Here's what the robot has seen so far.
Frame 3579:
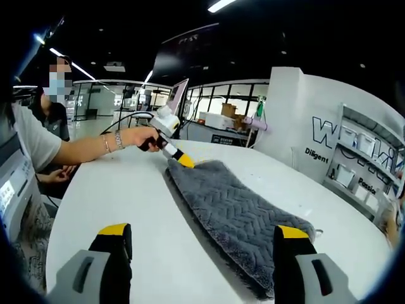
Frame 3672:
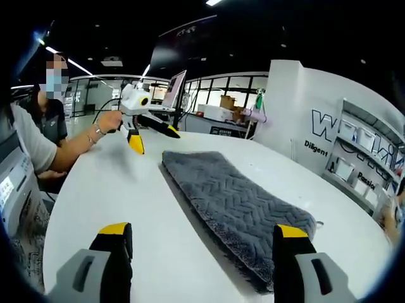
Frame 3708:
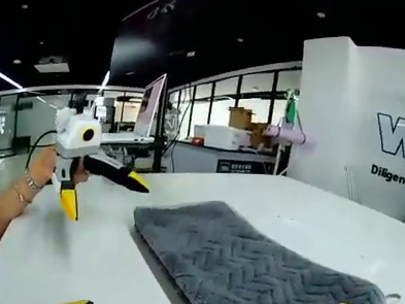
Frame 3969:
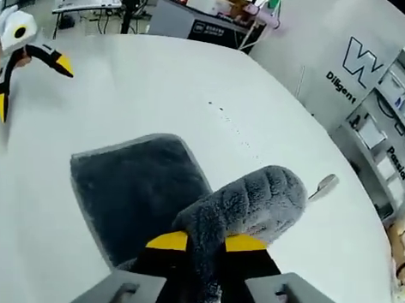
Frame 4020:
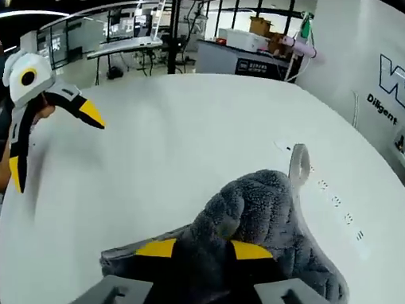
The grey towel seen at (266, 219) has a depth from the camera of 0.10m.
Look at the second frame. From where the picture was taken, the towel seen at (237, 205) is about 0.20m away.
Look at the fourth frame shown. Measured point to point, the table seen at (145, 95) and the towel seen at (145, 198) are 0.25m apart.
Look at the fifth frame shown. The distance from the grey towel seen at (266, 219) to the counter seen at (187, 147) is 0.20m.
